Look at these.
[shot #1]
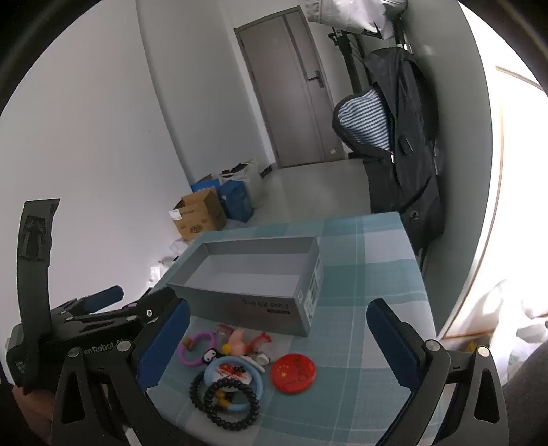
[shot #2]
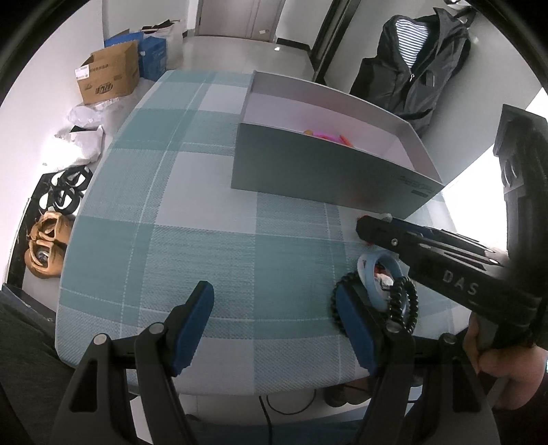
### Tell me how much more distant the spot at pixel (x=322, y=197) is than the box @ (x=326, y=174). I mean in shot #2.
25 mm behind.

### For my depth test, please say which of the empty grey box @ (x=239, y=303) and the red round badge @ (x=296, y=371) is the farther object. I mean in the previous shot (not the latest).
The empty grey box is farther.

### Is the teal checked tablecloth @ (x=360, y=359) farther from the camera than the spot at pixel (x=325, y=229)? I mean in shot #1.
No.

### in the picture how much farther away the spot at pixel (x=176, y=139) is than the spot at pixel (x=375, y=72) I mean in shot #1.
925 mm, approximately.

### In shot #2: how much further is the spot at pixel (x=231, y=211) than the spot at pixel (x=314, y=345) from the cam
About 28 mm further away.

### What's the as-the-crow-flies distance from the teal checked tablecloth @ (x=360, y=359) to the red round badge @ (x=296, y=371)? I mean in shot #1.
~60 mm

